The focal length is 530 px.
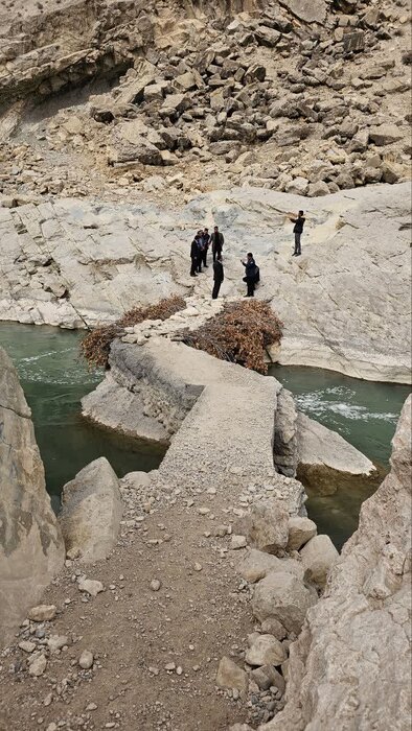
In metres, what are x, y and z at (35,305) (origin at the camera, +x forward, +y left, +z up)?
(22.84, 7.37, 2.59)

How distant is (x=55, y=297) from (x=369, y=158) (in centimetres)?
1621

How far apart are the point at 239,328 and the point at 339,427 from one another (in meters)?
4.83

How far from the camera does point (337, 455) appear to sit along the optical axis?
1166cm

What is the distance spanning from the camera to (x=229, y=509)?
7934 millimetres

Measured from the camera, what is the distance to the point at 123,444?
12438mm

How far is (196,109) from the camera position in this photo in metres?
34.9

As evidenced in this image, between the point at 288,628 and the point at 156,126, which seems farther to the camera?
the point at 156,126

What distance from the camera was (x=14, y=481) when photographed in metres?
6.00

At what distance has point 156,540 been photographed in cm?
714

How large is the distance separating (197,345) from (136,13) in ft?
117

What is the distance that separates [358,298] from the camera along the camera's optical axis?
18.5m

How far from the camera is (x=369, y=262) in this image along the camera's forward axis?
19.0m

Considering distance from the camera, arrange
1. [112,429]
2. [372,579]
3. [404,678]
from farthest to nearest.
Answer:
1. [112,429]
2. [372,579]
3. [404,678]

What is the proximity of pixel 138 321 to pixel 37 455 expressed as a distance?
11.1 meters

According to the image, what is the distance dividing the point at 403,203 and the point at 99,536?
1765 cm

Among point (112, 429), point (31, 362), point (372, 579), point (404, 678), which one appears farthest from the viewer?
point (31, 362)

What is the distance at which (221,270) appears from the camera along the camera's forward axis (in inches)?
775

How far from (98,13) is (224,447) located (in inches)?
1643

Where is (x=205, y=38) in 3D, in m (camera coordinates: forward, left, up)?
(38.72, 0.04, 23.95)

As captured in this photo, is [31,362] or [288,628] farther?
[31,362]

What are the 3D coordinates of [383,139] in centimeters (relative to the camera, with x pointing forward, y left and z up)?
(2741, -917, 1171)

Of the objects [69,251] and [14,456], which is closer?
[14,456]
